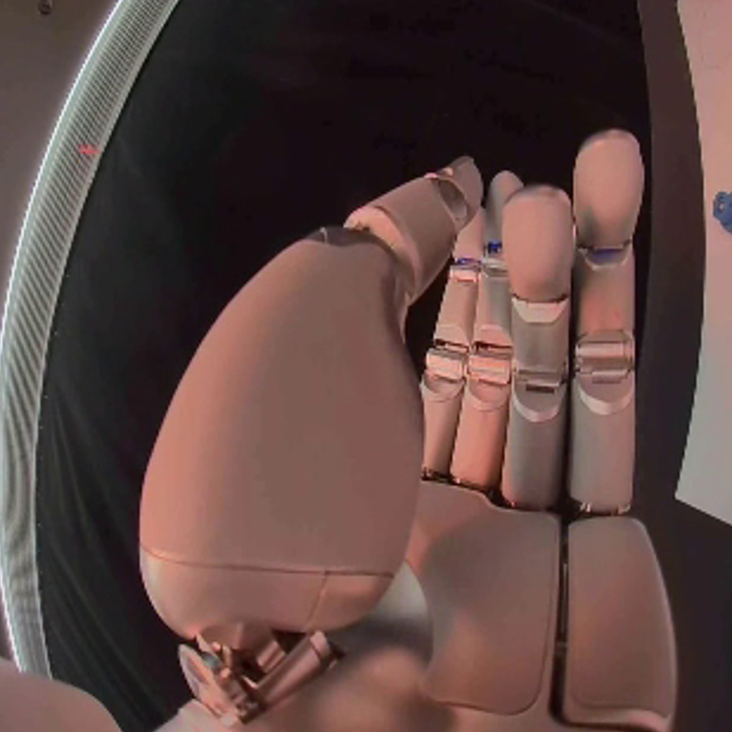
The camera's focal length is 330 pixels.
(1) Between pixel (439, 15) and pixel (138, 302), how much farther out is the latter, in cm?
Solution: 29.6 cm
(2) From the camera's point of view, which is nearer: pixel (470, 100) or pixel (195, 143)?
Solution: pixel (470, 100)
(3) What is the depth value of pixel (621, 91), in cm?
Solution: 38.6 cm
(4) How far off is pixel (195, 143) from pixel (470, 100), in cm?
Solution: 70.4 cm
